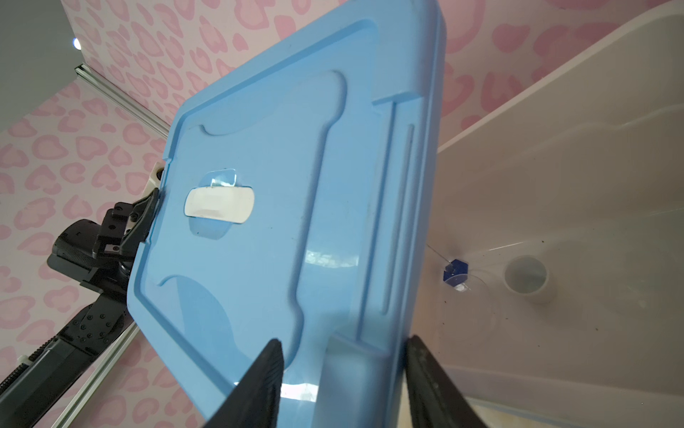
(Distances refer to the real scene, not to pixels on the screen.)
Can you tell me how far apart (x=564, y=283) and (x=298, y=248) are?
304 mm

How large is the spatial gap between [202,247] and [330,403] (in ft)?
0.53

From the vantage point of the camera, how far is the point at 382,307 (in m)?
0.08

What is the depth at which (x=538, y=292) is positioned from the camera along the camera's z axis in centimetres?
24.3

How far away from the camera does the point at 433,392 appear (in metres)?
0.07

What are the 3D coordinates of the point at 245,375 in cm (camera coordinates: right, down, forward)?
(-2.9, 4.6, 7.3)

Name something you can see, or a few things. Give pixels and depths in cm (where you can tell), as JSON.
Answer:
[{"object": "blue-based cylinder", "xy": [456, 272], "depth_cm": 37.4}, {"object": "small white cup", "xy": [526, 275], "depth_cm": 26.8}, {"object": "blue lid", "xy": [296, 186], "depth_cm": 13.6}, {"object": "clear petri dish", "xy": [466, 315]}]

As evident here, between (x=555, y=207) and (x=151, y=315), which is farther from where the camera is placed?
(x=555, y=207)

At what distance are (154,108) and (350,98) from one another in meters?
0.94

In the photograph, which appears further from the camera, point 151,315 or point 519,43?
point 519,43

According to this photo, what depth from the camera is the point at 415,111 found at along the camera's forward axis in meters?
0.10

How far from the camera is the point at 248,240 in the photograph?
0.511ft

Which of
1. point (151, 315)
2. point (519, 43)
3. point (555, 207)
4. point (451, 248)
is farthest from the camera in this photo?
point (451, 248)

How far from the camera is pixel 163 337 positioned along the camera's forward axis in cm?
19.1

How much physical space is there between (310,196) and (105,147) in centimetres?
96.5

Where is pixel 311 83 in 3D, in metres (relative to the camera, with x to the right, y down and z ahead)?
(-0.017, -0.074, 0.146)

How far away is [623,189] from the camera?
0.23 metres

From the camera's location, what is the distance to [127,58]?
2.133ft
